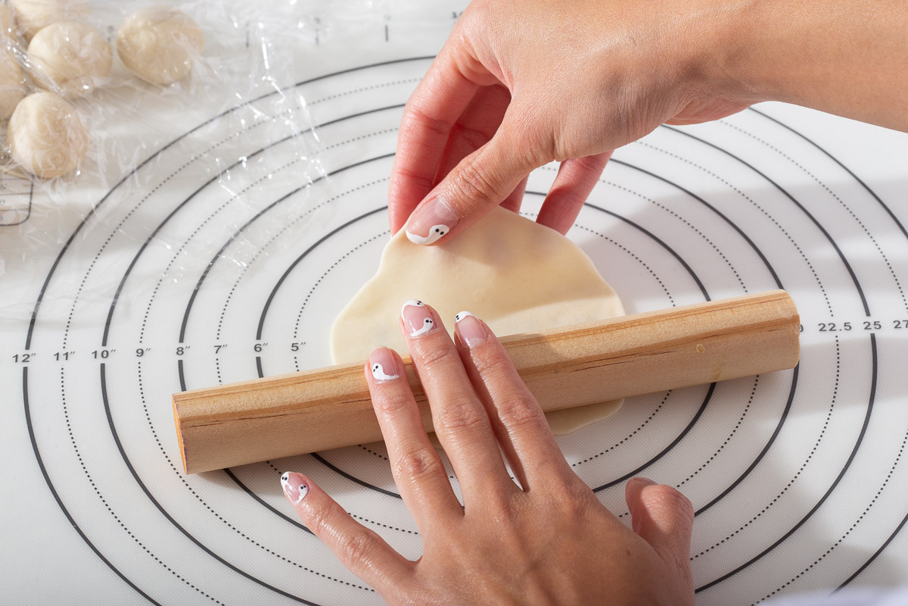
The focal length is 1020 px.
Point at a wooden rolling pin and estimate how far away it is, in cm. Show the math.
Position in the image: (536, 363)
Opposite edges: (178, 436), (795, 327)
Size in pixels = √((795 - 178)² + (436 - 327)²) = 627 px
Real size ≈ 20.2 cm
Distance = focal length × real size / size in pixels = 1020 × 20.2 / 627 = 32.9 cm
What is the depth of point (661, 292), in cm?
38.5
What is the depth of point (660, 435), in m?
0.347
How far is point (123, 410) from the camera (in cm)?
35.6
